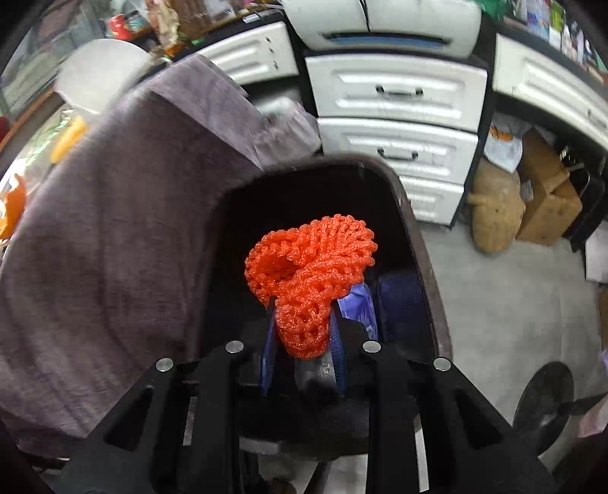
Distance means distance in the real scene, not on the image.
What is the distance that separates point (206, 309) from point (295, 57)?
22.03 inches

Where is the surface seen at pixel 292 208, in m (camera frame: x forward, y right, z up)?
(0.323, -0.019, 0.052)

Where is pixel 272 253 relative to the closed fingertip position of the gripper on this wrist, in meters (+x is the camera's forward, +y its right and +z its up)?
(0.003, -0.020, 0.032)

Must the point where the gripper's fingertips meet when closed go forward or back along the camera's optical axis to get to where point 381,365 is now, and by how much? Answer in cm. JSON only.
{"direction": "back", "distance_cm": 6.4}

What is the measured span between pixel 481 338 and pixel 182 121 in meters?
0.83

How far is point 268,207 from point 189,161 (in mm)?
144

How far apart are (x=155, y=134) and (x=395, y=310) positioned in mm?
288

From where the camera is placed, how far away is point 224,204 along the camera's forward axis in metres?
0.26

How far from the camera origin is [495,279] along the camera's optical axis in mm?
609

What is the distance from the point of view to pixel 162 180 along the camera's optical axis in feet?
0.49

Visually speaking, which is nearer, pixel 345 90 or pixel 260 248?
pixel 260 248

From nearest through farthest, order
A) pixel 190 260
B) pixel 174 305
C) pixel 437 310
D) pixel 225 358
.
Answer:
pixel 225 358 < pixel 437 310 < pixel 174 305 < pixel 190 260

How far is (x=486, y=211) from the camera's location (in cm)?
57.1

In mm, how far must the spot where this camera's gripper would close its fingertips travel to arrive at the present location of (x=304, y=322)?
29

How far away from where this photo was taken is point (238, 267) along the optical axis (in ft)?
0.92

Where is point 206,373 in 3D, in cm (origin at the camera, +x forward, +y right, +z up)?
(6.0, -3.1, -4.0)

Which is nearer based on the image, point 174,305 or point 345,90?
point 174,305

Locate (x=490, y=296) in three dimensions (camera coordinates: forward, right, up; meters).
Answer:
(0.585, 0.614, -0.170)

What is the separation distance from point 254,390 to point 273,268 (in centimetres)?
7.8

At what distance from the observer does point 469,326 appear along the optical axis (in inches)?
22.01

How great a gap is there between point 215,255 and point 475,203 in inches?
29.83

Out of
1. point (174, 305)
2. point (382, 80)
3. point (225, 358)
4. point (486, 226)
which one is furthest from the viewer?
point (486, 226)

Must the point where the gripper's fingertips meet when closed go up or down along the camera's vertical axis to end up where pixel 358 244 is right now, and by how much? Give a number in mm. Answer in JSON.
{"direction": "up", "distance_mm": 37}

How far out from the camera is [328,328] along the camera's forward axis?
0.10 m

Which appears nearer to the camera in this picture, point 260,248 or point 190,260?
point 260,248

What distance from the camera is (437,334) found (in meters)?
0.14

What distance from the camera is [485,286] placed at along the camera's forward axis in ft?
2.00
